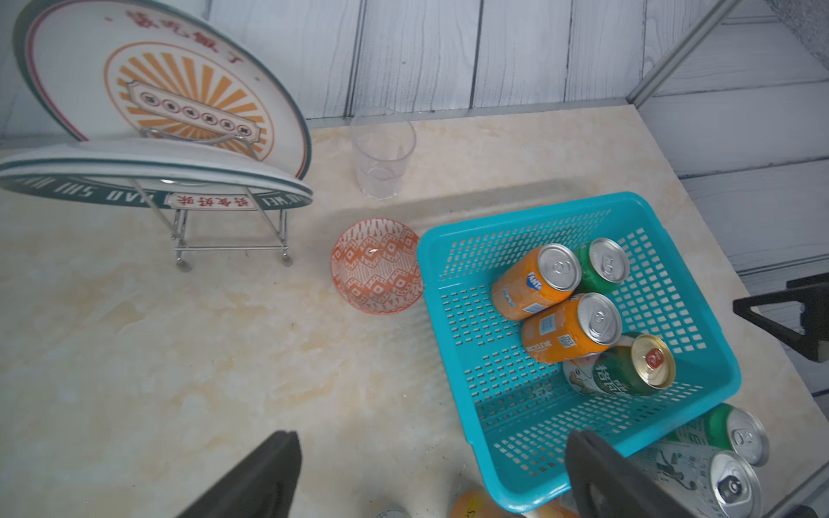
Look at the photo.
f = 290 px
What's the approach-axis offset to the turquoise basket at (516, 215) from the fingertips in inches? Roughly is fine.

11

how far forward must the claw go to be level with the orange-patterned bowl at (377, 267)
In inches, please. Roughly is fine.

11

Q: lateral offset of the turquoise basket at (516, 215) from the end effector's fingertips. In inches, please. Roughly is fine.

4 to the right

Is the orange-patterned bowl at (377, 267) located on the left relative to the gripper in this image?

yes

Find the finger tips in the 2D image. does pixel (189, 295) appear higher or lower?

higher

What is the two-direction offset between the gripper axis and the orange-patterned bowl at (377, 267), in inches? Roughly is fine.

2 to the left, 3 down

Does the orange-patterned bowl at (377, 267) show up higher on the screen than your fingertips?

yes

